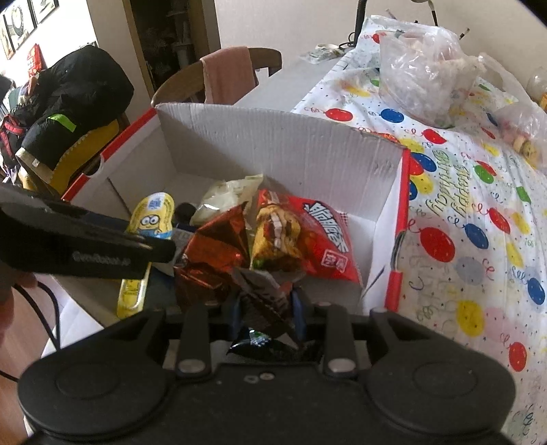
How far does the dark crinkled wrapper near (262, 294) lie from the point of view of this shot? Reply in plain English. The distance between the lens and the dark crinkled wrapper near (262, 294) is 12.7 cm.
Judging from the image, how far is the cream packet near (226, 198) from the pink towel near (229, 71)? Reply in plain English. The distance from the cream packet near (226, 198) to the pink towel near (229, 71) is 56.0 cm.
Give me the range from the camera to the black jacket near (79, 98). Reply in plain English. The black jacket near (79, 98) is at a depth of 103.5 cm.
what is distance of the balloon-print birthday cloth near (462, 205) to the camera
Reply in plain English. The balloon-print birthday cloth near (462, 205) is at a depth of 28.0 cm.
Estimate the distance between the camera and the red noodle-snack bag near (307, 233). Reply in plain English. Along the camera's viewing axis, the red noodle-snack bag near (307, 233) is 20.2 cm out.
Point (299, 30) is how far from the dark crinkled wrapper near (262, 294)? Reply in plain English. Taking depth into account, the dark crinkled wrapper near (262, 294) and point (299, 30) are 101.9 cm apart.
